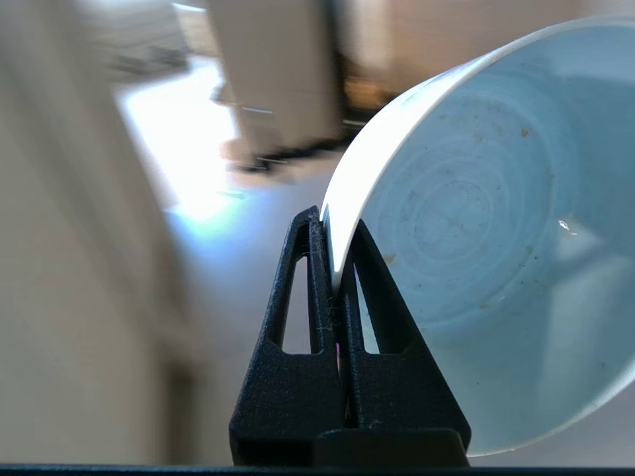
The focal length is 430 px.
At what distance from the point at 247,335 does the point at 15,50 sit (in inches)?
13.92

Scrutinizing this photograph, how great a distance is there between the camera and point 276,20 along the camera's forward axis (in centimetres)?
176.7

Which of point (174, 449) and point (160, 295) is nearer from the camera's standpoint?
point (174, 449)

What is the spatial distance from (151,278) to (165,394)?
0.462 feet

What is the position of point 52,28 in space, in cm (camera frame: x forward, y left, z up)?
(38.7, 24.9, 19.8)

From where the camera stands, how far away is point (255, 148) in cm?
193.7

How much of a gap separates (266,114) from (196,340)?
5.241 ft

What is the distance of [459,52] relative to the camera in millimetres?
1184

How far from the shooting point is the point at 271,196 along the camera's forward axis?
2.534ft

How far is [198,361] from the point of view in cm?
49.5

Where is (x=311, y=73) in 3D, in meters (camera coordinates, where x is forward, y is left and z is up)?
(1.905, 0.031, 0.725)

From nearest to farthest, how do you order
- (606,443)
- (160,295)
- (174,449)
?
(606,443)
(174,449)
(160,295)

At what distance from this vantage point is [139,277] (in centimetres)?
47.2

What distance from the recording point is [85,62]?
460 millimetres

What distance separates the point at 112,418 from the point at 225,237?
0.386 meters

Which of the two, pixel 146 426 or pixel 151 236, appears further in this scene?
pixel 151 236

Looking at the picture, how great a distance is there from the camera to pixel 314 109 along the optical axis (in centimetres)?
192.1

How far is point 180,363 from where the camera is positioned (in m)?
0.503

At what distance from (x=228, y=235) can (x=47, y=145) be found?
37.7 centimetres

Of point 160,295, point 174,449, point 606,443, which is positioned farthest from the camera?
point 160,295

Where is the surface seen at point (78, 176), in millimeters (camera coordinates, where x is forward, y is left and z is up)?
(371, 214, 55)

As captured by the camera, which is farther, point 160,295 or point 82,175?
point 160,295

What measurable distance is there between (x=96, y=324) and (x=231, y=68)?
1671mm
